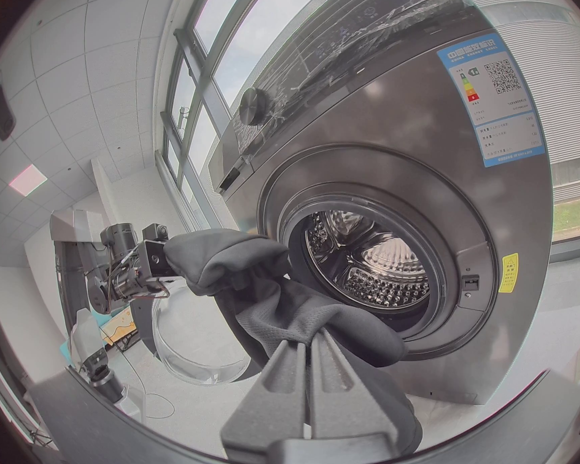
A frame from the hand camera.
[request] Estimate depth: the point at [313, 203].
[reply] 10.3 inches
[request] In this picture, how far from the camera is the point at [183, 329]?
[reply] 14.8 inches
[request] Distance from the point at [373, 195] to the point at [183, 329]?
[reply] 20.1 inches
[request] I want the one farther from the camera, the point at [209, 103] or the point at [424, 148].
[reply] the point at [209, 103]
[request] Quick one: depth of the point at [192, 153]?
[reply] 88.2 inches
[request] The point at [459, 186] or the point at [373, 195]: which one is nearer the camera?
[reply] the point at [459, 186]
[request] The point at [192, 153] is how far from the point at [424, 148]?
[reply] 111.3 inches
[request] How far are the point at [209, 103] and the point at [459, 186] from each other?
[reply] 68.3 inches
